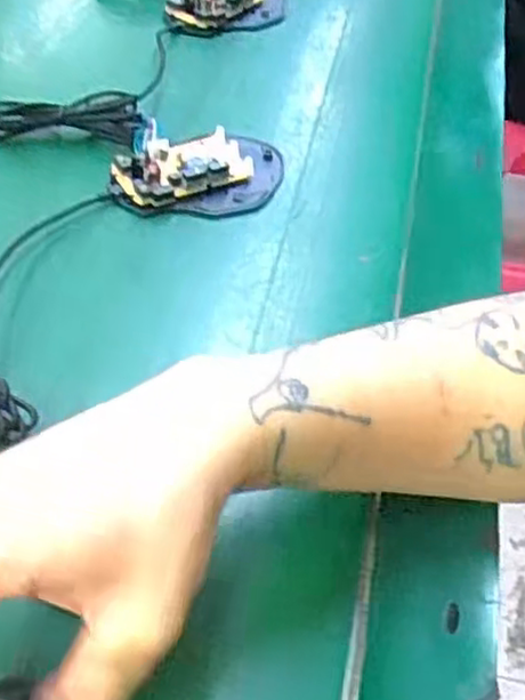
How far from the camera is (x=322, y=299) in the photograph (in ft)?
1.456

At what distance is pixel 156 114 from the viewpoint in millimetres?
538

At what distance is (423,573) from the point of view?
34.1 centimetres

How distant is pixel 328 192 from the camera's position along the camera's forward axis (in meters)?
0.514

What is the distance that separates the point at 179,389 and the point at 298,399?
0.042 meters

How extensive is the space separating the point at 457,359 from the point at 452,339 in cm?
1.0

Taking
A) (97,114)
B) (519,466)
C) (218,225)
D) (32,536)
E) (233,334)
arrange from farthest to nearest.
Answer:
(97,114)
(218,225)
(233,334)
(519,466)
(32,536)

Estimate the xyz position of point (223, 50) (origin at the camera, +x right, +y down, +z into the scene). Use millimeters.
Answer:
(-31, -228, 627)

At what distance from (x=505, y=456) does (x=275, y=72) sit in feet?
1.274

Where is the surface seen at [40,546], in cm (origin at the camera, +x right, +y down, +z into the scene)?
(-6.3, 5.6, 22.6)

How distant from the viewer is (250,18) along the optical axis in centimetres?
66.2

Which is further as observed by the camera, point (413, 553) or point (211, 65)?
point (211, 65)

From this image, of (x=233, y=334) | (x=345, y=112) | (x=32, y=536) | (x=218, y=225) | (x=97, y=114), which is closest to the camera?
(x=32, y=536)

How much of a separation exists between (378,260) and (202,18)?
293 mm

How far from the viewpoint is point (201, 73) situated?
0.598 meters

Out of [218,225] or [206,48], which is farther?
[206,48]

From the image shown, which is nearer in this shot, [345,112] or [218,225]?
[218,225]

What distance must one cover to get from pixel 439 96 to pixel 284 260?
0.228 m

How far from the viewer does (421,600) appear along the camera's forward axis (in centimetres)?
33.3

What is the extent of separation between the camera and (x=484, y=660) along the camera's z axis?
315 mm

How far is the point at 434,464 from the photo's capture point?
1.030ft

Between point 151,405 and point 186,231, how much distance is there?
214 millimetres

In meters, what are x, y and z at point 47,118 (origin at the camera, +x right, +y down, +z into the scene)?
(-0.140, -0.150, 0.523)
